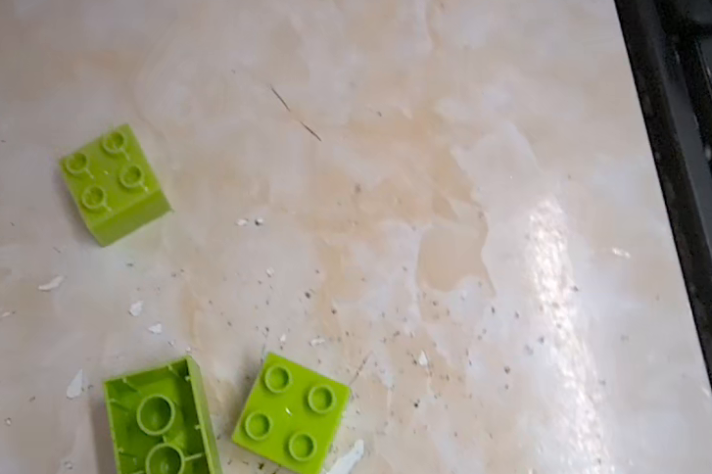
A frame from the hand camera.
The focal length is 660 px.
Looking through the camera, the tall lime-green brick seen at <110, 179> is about 10 inches away.
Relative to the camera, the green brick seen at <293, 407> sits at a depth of 9 inches.
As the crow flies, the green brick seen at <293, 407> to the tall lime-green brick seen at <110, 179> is 4 inches.
